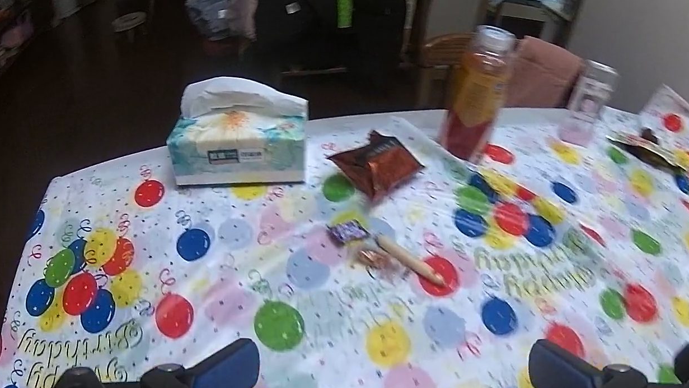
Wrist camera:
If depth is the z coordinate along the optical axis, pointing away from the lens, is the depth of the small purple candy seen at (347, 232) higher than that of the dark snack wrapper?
no
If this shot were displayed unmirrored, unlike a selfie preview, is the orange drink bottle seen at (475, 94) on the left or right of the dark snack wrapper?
left
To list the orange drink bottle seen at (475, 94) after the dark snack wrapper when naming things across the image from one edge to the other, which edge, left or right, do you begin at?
right
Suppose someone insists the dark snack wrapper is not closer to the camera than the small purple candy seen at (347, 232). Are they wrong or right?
right
